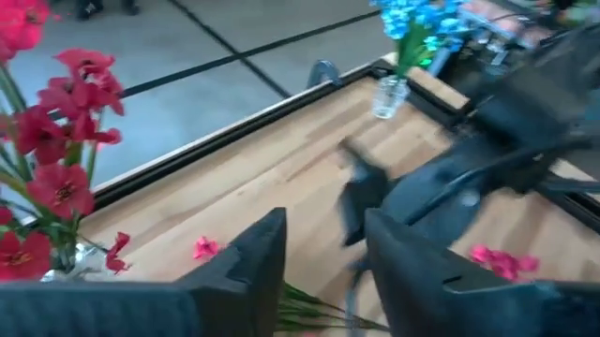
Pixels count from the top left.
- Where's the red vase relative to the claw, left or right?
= left
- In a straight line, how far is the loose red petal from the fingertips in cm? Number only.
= 40.3
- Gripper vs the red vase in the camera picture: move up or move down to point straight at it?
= down
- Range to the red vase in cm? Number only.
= 33.0
